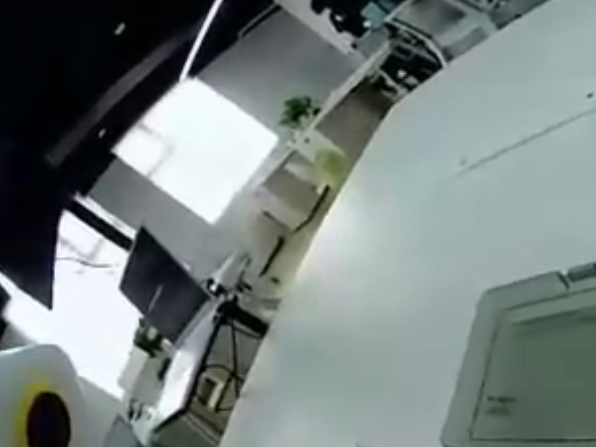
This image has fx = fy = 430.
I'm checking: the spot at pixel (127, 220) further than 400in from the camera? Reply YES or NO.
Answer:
NO.
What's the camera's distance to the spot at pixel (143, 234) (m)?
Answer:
I'd estimate 0.890m.
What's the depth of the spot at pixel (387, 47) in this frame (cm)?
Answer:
Roughly 374.3cm from the viewpoint.
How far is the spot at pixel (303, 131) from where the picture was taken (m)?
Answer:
4.213m.
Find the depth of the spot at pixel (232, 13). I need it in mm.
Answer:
Approximately 4926mm.
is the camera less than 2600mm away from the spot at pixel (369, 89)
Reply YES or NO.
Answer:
NO.
